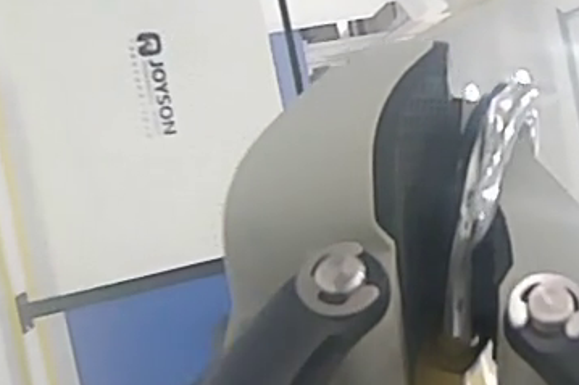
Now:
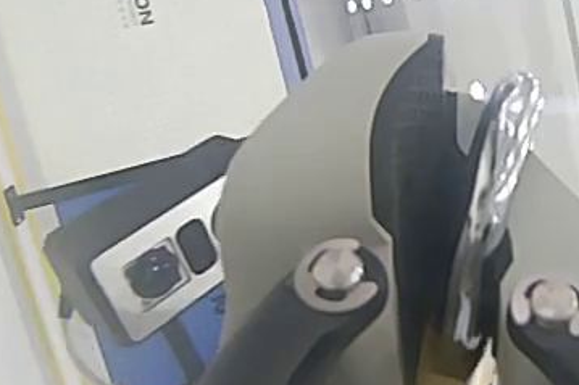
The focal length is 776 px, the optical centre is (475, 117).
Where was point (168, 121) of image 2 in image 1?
[182, 230]
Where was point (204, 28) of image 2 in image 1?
[225, 138]
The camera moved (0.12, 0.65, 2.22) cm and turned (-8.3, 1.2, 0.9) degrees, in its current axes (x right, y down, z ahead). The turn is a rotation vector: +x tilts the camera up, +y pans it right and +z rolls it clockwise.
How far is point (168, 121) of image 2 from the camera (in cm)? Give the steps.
In image 1: (182, 230)
Lens distortion: small
Without the rotation = (182, 230) rotated by (8.3, -1.2, -0.9) degrees = (168, 122)
Parallax in y = 122 - 121 = 1 px, too small to triangulate
Depth by eye ≈ 295.7 cm
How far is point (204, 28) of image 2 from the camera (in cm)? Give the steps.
In image 1: (225, 138)
Lens distortion: small
Without the rotation = (225, 138) rotated by (8.3, -1.2, -0.9) degrees = (205, 29)
Parallax in x = 205 - 204 = 1 px, too small to triangulate
Depth by eye ≈ 294.7 cm
